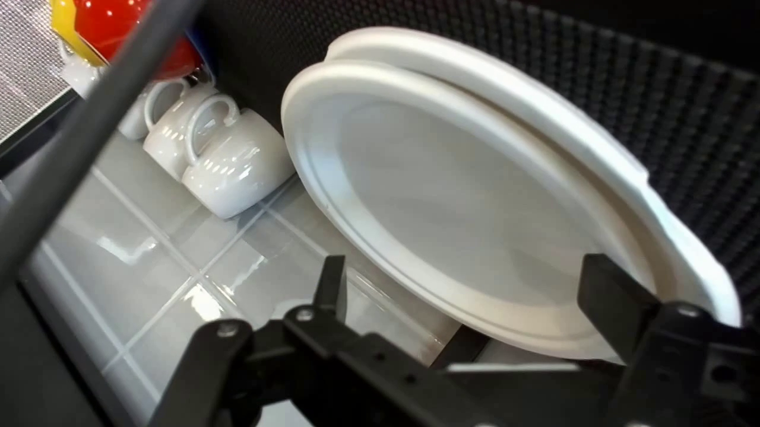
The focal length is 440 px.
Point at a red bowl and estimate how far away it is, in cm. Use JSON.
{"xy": [107, 19], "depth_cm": 30.9}
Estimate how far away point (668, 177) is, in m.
0.138
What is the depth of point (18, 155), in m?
0.599
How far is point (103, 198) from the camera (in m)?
0.552
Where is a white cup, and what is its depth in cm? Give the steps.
Position in the image: (241, 168)
Edge pixels: (191, 119), (266, 194)
Apparent size = √((266 − 191)² + (194 − 119)²) = 106 px
Actual size ≈ 10.4 cm
Distance = focal length × actual size / apparent size = 440 × 10.4 / 106 = 43.2 cm
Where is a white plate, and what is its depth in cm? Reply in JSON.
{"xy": [478, 226], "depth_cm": 24.5}
